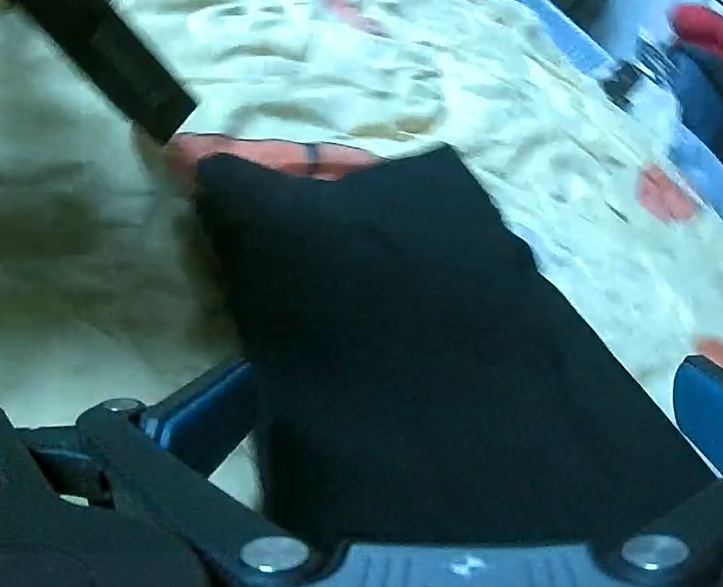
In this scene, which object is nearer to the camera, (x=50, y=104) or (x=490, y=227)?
(x=50, y=104)

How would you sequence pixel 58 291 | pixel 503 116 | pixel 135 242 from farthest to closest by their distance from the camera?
pixel 503 116, pixel 135 242, pixel 58 291

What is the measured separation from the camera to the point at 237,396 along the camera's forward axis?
12.2 cm

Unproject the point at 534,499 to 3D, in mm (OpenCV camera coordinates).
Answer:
(59, 76, 219)

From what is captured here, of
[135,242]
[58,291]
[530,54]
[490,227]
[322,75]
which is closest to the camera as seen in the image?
[58,291]

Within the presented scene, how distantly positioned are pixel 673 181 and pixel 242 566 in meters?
0.757

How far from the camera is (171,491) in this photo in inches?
2.87

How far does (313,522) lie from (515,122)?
1.393ft

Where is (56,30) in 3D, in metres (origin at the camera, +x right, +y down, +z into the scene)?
(-0.079, -0.062, 0.140)

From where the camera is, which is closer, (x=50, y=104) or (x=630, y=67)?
(x=50, y=104)

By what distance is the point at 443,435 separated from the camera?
0.724ft

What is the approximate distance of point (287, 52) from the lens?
14.97 inches

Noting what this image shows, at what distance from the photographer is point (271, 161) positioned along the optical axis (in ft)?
0.963

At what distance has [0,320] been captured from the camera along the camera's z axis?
0.166 metres

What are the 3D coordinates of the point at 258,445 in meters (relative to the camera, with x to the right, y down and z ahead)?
(-0.031, 0.045, 0.185)

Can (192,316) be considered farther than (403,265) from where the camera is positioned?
No

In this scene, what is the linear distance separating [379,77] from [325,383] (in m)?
0.285

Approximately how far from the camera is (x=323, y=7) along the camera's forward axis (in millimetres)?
475

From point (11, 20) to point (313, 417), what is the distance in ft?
0.739

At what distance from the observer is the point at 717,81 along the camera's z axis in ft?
5.291

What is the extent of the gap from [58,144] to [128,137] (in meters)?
0.034

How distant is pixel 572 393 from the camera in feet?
0.881

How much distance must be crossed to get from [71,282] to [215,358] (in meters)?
0.052
